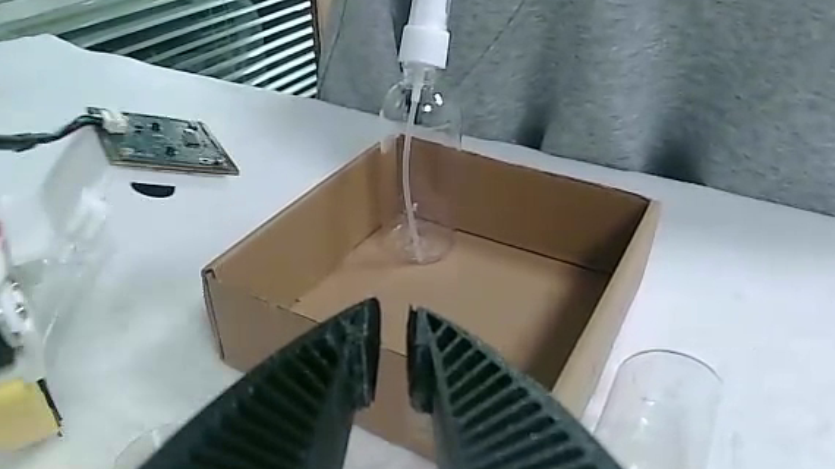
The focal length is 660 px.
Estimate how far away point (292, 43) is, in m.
1.193
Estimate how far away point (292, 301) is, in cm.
33.3
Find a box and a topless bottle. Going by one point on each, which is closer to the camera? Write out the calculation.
Box: pixel (528, 302), depth ≈ 34.8 cm
Topless bottle: pixel (661, 421), depth ≈ 28.1 cm
Comparison: 28.1 < 34.8
Answer: topless bottle
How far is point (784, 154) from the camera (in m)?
0.426
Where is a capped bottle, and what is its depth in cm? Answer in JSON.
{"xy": [418, 157], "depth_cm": 34.7}
